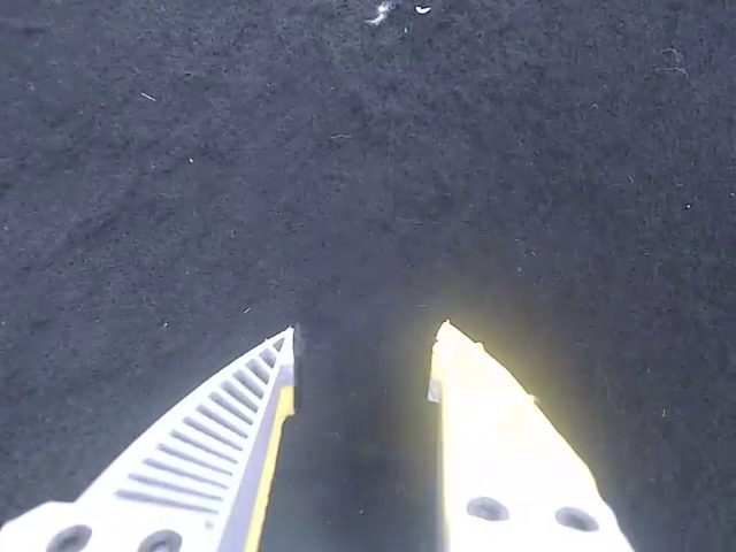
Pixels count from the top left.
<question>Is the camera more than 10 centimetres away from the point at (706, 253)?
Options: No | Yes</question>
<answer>Yes</answer>
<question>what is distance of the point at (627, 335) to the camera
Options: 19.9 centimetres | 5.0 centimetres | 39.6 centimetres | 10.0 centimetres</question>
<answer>19.9 centimetres</answer>
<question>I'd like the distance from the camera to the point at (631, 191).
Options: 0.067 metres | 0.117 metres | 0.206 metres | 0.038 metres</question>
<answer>0.206 metres</answer>
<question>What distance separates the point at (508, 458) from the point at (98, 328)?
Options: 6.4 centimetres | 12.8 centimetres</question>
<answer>12.8 centimetres</answer>
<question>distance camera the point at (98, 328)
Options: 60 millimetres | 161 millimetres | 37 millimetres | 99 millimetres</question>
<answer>161 millimetres</answer>
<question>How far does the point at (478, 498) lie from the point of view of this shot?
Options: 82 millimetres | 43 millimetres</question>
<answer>82 millimetres</answer>
